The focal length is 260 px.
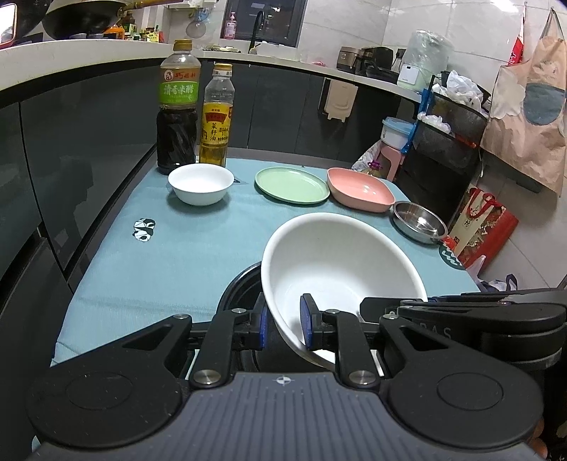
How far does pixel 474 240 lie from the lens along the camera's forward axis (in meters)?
0.96

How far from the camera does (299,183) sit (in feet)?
1.74

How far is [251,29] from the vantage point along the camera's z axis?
67.20 inches

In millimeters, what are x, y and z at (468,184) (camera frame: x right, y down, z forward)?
(939, -273, 1092)

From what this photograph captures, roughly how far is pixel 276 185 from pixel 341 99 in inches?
53.71

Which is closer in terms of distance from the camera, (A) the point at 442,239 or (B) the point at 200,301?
(B) the point at 200,301

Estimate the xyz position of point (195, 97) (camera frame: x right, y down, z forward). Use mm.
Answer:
(-158, -252, 413)

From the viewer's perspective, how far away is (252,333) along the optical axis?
0.330ft

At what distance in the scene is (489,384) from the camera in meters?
0.04

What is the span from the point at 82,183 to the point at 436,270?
66.2cm

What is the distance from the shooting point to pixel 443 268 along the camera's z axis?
399 mm

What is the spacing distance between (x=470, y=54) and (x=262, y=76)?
4.332ft

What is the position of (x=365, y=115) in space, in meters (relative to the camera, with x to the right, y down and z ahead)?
(0.594, -0.887, 1.718)

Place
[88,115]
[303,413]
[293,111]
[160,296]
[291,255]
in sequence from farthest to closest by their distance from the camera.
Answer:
[293,111], [88,115], [160,296], [291,255], [303,413]

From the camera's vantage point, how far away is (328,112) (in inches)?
63.05

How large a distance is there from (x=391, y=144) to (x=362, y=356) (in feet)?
4.94

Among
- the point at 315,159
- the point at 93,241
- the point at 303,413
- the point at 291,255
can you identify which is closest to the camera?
the point at 303,413

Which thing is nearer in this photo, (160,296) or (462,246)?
(160,296)

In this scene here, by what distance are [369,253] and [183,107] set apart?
406 millimetres

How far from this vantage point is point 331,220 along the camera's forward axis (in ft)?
0.61

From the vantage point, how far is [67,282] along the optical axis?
358 mm

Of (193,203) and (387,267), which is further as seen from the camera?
(193,203)

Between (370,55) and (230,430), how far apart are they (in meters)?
2.07
